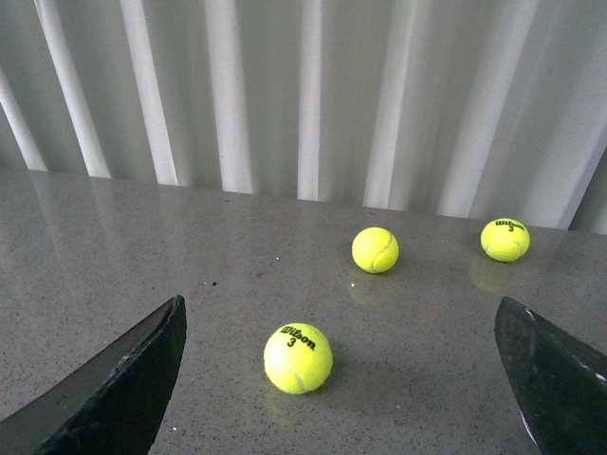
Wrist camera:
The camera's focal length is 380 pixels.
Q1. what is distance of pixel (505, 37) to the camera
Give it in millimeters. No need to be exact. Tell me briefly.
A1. Pixel (505, 37) sits 551 mm from the camera.

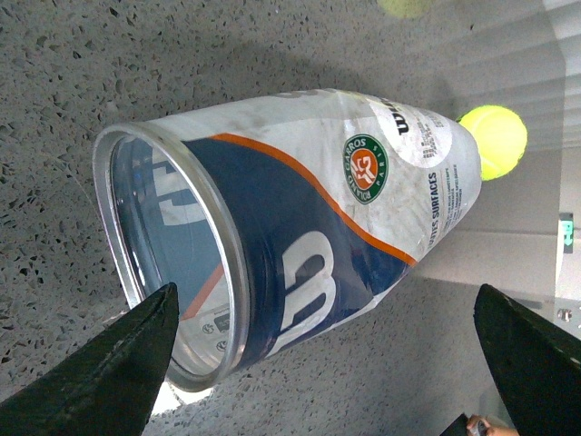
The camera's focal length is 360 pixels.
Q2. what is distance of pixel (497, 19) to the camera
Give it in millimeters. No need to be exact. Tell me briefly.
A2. Pixel (497, 19) sits 471 mm from the camera.

